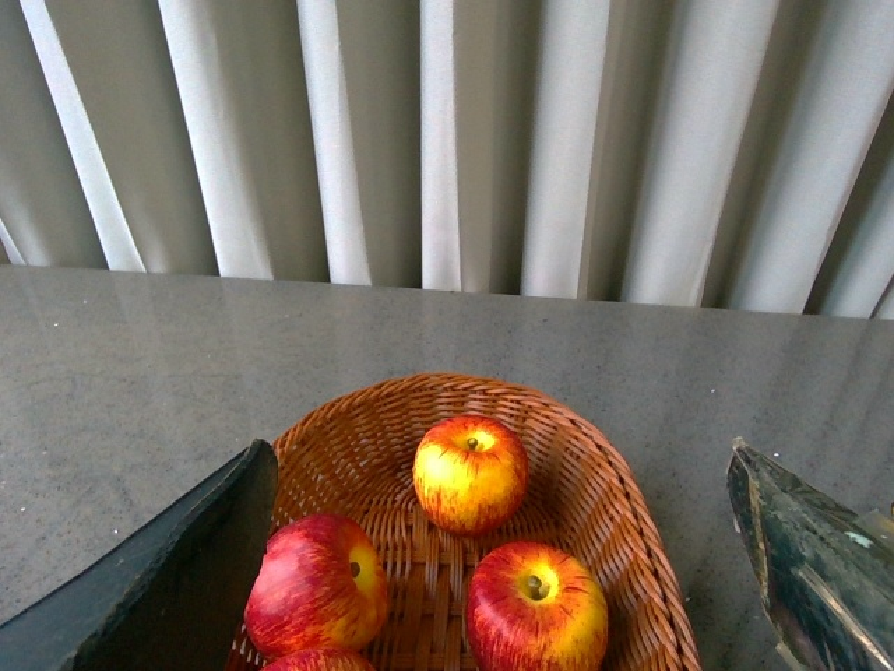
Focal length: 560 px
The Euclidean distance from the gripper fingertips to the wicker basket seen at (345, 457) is 0.31 m.
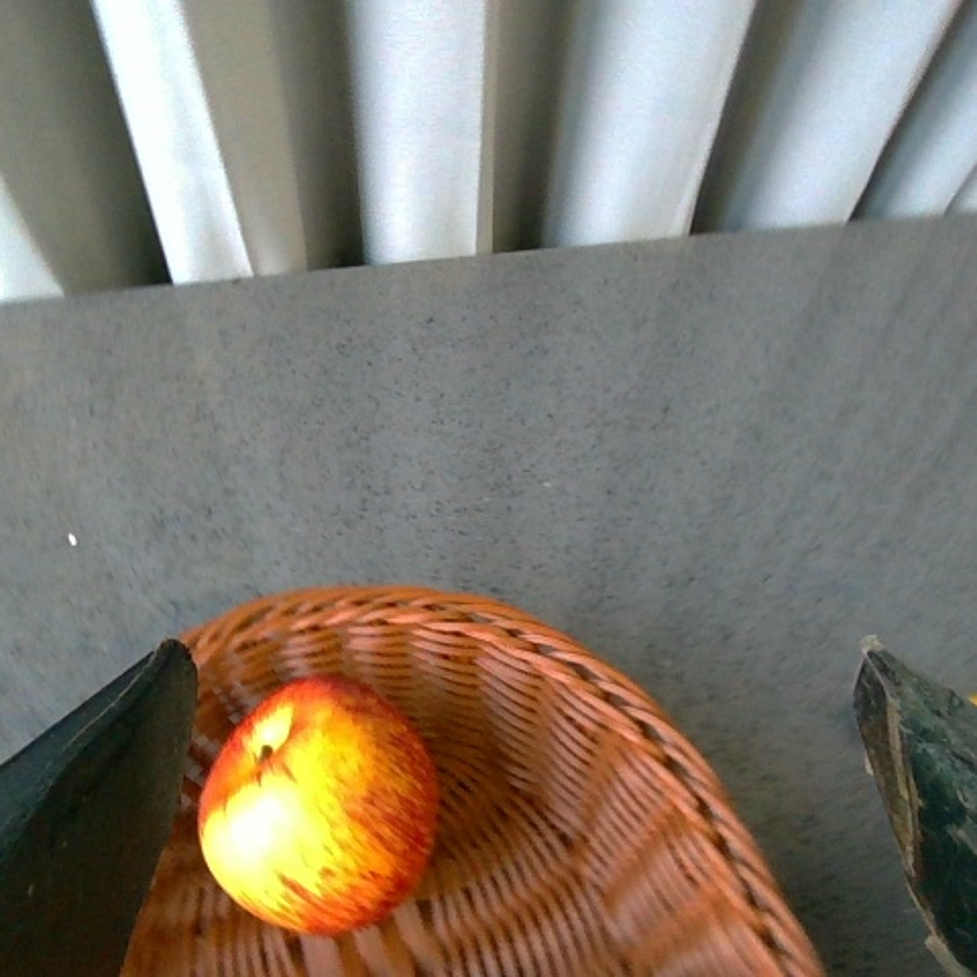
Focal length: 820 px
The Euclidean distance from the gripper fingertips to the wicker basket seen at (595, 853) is 0.21 m.
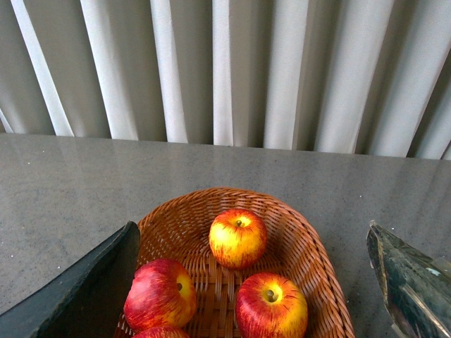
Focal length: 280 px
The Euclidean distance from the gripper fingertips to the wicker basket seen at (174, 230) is 0.31 m.
